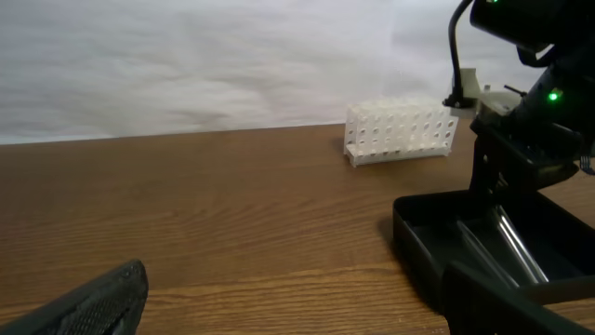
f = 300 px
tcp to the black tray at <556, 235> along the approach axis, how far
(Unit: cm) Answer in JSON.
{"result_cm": 20.9}

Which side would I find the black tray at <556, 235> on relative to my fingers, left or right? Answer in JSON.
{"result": "right"}

